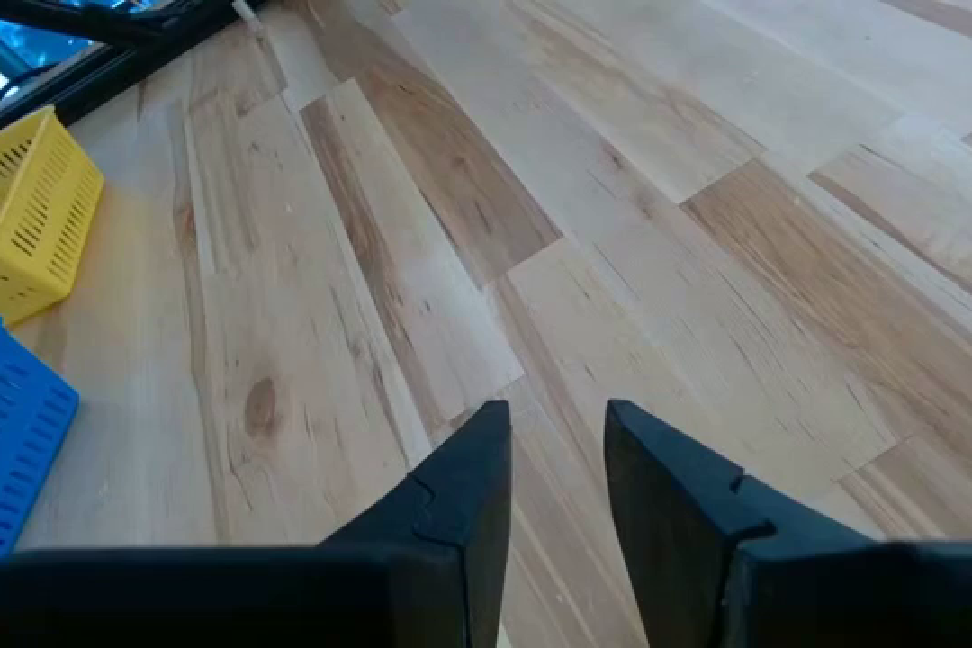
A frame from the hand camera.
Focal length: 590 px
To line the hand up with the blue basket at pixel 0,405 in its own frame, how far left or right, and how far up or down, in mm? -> 242mm left and 72mm down.
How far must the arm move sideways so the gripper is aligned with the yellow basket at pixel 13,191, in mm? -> 311mm left.
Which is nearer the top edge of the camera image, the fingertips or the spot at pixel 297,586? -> The fingertips.
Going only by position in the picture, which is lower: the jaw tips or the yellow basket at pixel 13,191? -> The jaw tips.
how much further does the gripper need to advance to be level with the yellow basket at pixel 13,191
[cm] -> 26.1cm.
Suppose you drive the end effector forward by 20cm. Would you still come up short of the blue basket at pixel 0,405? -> No.
